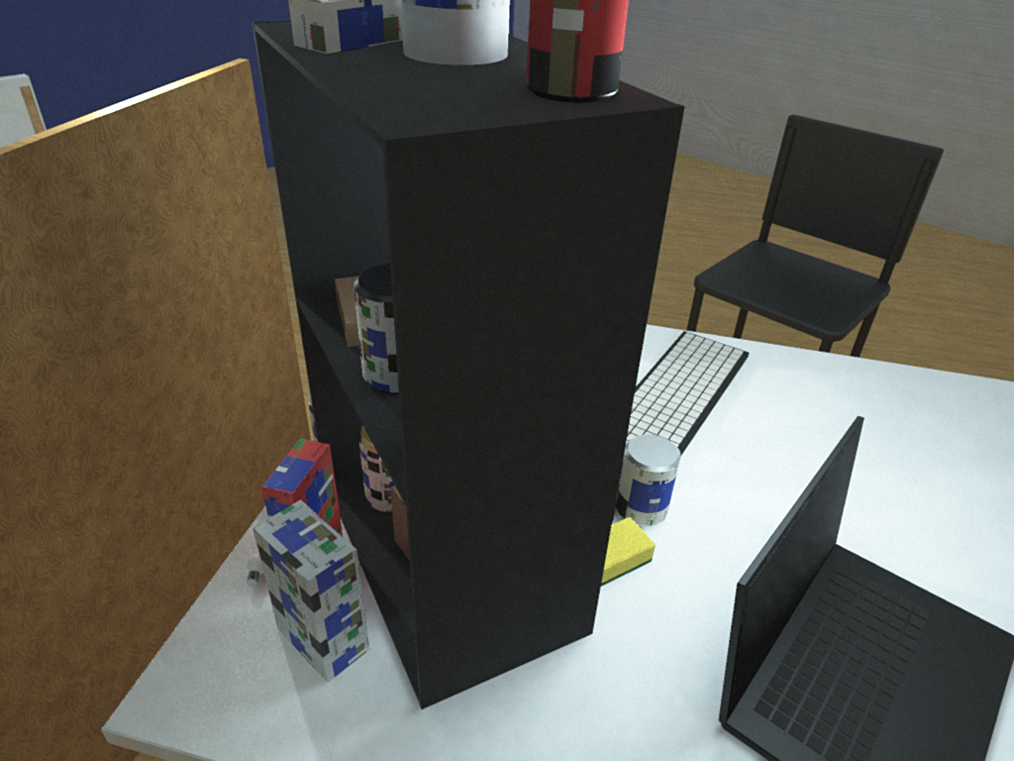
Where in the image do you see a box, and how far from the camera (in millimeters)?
(314, 588), 692 millimeters

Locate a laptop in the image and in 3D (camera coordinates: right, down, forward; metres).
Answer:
(854, 648), at (0.401, 0.310, 0.825)

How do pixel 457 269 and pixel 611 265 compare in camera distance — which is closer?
pixel 457 269

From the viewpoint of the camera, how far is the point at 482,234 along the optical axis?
1.553 ft

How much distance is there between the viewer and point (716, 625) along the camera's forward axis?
859 mm

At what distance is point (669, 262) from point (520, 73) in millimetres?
2741

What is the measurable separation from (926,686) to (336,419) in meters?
0.78

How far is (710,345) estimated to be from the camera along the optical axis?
134.2 centimetres

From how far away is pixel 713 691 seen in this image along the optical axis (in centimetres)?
79.0

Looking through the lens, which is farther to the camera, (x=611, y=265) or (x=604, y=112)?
(x=611, y=265)

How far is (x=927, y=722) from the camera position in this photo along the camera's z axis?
75.6 cm

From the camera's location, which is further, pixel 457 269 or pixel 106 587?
pixel 106 587

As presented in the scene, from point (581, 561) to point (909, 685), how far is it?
0.40 m

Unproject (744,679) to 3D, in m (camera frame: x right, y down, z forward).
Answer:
(0.250, 0.315, 0.752)

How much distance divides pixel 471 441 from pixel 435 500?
0.205 feet

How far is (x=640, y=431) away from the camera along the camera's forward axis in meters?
1.13

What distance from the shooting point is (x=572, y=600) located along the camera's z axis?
30.77 inches

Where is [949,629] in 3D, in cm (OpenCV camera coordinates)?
(52.8, 29.7, 85.2)

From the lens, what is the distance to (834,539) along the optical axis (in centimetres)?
93.4
